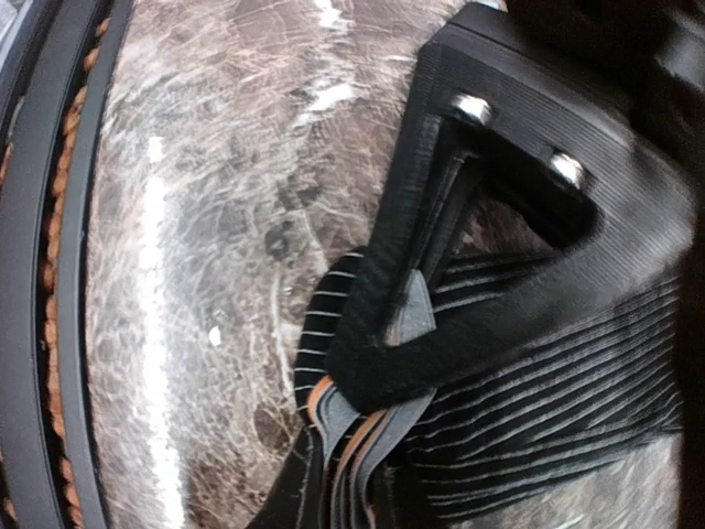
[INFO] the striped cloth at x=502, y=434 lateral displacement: right 2 inches
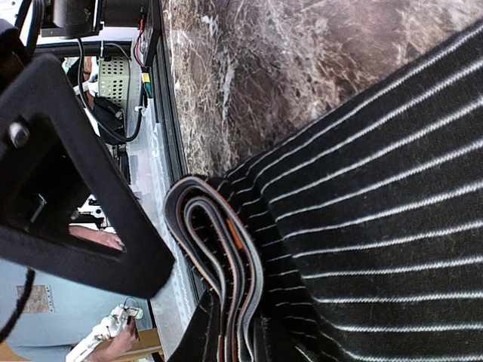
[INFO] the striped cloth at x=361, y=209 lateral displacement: right 1 inch
